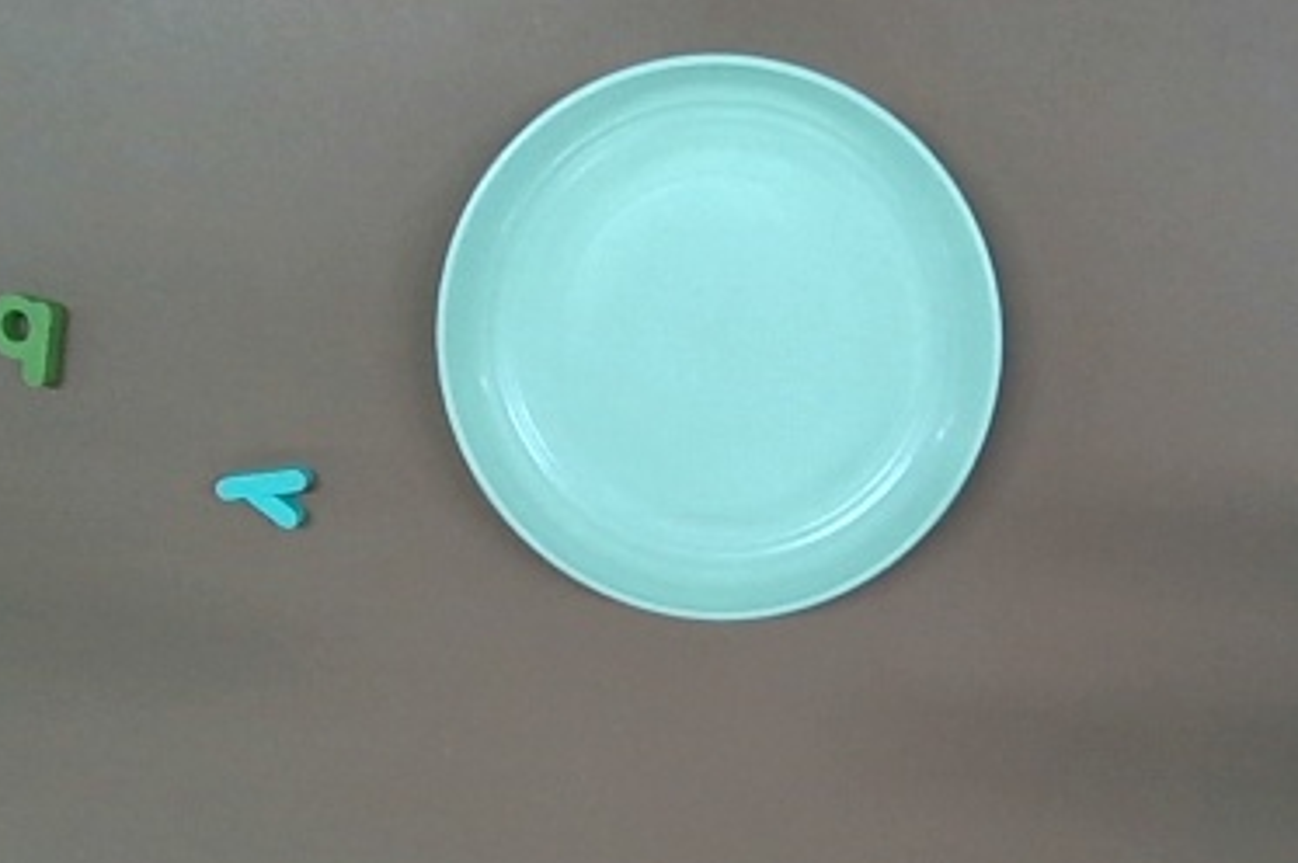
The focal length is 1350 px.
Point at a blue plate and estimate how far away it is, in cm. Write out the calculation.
Position in the image: (722, 318)
Edges: (440, 337), (1000, 337)
Apparent span = 1000 - 440 = 560 px
True span: about 19.7 cm
Distance = focal length * true span / apparent span = 1350 * 19.7 / 560 = 47.5 cm
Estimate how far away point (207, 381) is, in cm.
50.5
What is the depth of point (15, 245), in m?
0.492
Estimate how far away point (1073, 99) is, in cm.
47.5
